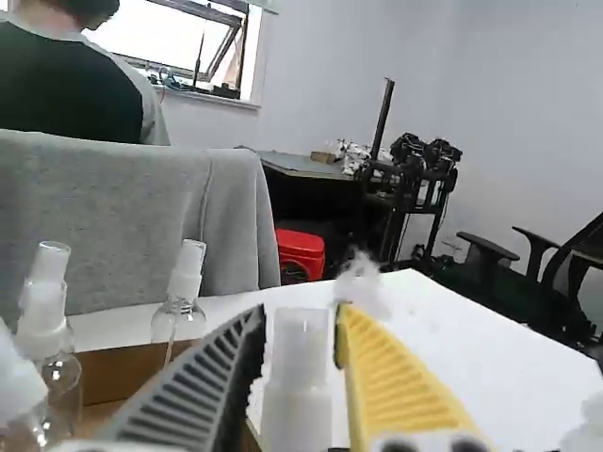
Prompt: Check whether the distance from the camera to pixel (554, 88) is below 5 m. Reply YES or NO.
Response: YES

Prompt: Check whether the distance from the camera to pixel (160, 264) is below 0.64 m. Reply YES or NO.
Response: YES

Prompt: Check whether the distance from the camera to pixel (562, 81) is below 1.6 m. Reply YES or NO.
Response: NO

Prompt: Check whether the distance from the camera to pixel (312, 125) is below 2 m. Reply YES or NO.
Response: NO

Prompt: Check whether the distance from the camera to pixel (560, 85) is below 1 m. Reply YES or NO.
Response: NO

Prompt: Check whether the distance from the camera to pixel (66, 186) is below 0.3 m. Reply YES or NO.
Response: NO

